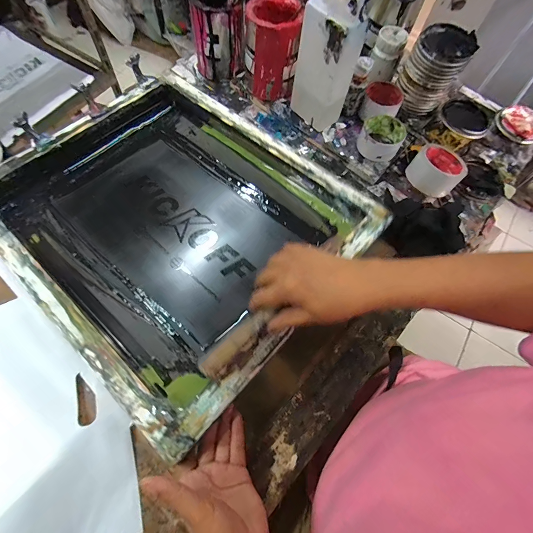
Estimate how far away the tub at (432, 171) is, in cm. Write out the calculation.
Edge pixels: (451, 151), (420, 192)
Real size ≈ 9.9 cm
Size in the image = √((451 - 420)² + (192 - 151)²) = 51 px
Focal length ≈ 300 px
Distance = focal length · real size / size in the image = 300 · 9.9 / 51 = 58.2 cm
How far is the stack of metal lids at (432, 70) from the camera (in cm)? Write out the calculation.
Edge pixels: (461, 27), (402, 110)
Real size ≈ 20.5 cm
Size in the image = √((461 - 402)² + (110 - 27)²) = 102 px
Distance = focal length · real size / size in the image = 300 · 20.5 / 102 = 60.3 cm
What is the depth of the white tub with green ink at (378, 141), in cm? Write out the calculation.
Edge pixels: (357, 138), (405, 138)
Real size ≈ 9.8 cm
Size in the image = 405 - 357 = 48 px
Distance = focal length · real size / size in the image = 300 · 9.8 / 48 = 61.2 cm
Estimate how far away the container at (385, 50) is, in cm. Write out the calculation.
Edge pixels: (395, 25), (371, 82)
Real size ≈ 13.3 cm
Size in the image = √((395 - 371)² + (82 - 25)²) = 62 px
Distance = focal length · real size / size in the image = 300 · 13.3 / 62 = 64.4 cm
